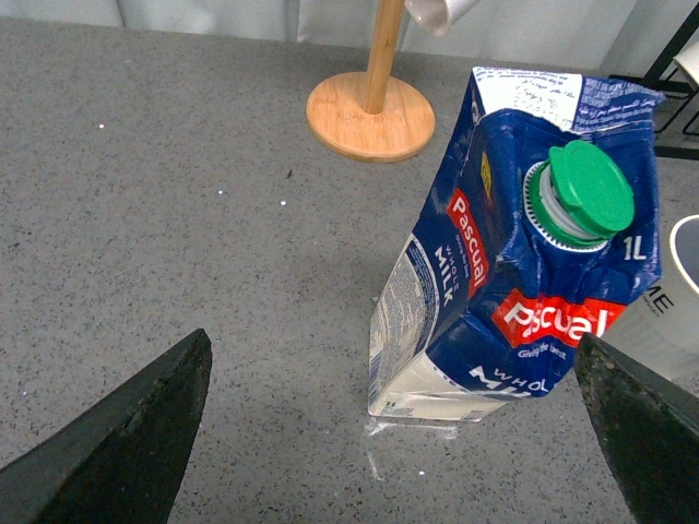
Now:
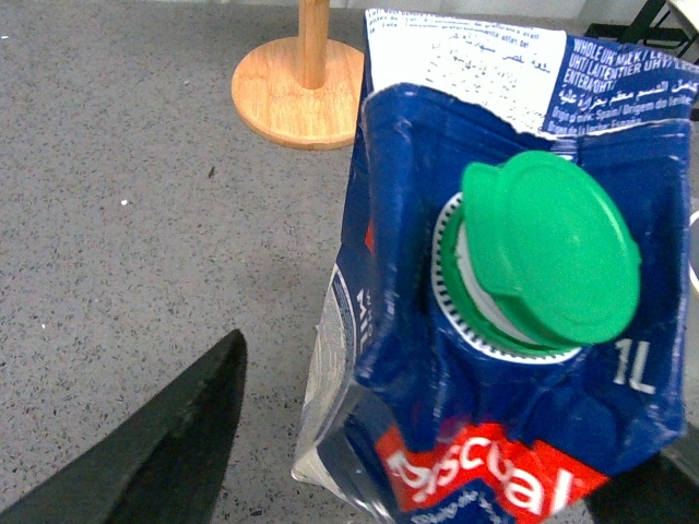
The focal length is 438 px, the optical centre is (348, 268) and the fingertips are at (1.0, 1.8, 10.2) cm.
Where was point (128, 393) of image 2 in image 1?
[224, 334]
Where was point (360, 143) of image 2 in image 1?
[455, 145]
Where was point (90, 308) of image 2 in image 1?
[194, 269]
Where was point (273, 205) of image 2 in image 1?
[339, 203]
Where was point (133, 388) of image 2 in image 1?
[229, 330]
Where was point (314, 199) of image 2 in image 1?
[372, 200]
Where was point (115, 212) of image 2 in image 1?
[213, 199]
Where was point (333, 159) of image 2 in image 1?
[388, 171]
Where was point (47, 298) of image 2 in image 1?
[162, 259]
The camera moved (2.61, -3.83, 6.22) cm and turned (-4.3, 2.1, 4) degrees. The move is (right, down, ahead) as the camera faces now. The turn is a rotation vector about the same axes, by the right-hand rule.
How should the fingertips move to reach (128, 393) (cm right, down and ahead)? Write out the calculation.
Match in image 1: (224, 334)
Lens distortion: small
Without the rotation = (224, 334) rotated by (4.3, -2.1, -4) degrees = (212, 310)
Disparity in x = 212 - 128 = 84 px
Pixels from centre = 212 - 348 = -136 px
Depth = (focal length * move right - pixels from centre * move ahead) / disparity = (438 * 2.61 - (-136) * 6.22) / 84 = (1143.18 - (-845.92)) / 84 = 1989.1 / 84 = 23.7 cm
Right of the camera: about -12.1 cm
Down from the camera: about 6.8 cm
From the fingertips = (right, down, depth) - fingertips = (-12.1, 6.8, 23.7) - (1.0, 1.8, 10.2) = (-13.1, 5.0, 13.5) cm
Between the fingers? no
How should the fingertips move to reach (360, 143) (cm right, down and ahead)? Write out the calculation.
Match in image 1: (455, 145)
Lens distortion: small
Without the rotation = (455, 145) rotated by (4.3, -2.1, -4) degrees = (430, 103)
Disparity in x = 430 - 360 = 70 px
Pixels from centre = 430 - 348 = 82 px
Depth = (focal length * move right - pixels from centre * move ahead) / disparity = (438 * 2.61 - 82 * 6.22) / 70 = (1143.18 - 510.04) / 70 = 633.14 / 70 = 9.0 cm
Right of the camera = (x - centre x) * depth / focal length = (360 - 348) * 9.0 / 438 = 0.2 cm
Down from the camera = (y - centre y) * depth / focal length = (143 - 268) * 9.0 / 438 = -2.6 cm
From the fingertips = (right, down, depth) - fingertips = (0.2, -2.6, 9.0) - (1.0, 1.8, 10.2) = (-0.8, -4.4, -1.2) cm
Between the fingers? no
